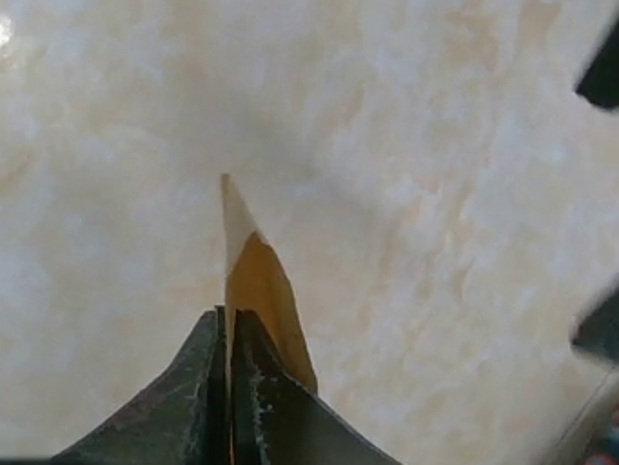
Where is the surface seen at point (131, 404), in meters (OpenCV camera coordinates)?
(-0.025, 0.024, 0.096)

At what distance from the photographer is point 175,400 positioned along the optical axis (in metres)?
0.10

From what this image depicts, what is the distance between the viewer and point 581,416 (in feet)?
1.67

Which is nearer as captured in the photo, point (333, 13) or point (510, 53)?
point (333, 13)

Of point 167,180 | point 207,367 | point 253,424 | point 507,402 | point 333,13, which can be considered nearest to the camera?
point 253,424

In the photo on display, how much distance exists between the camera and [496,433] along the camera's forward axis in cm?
47.0

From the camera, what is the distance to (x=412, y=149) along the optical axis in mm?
384

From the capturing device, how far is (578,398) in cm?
50.3

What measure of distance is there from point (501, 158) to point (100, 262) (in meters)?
0.23

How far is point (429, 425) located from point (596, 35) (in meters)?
0.25

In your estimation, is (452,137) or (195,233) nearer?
(195,233)

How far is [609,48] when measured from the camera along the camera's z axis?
0.19 meters

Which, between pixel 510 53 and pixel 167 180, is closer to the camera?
pixel 167 180

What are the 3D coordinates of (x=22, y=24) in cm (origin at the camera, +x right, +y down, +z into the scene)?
(-11.5, -8.3, 27.5)

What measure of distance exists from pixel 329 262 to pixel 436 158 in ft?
0.27

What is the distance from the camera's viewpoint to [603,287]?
0.49 meters

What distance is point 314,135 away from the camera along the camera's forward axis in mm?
353

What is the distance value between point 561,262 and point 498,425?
11.2 cm

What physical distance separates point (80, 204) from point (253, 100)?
93mm

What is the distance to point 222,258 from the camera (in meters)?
0.34

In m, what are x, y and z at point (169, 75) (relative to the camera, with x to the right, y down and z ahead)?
(-0.062, -0.069, 0.310)

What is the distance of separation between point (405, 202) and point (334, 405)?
11.9 cm

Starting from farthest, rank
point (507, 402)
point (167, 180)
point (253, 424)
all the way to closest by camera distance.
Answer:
1. point (507, 402)
2. point (167, 180)
3. point (253, 424)
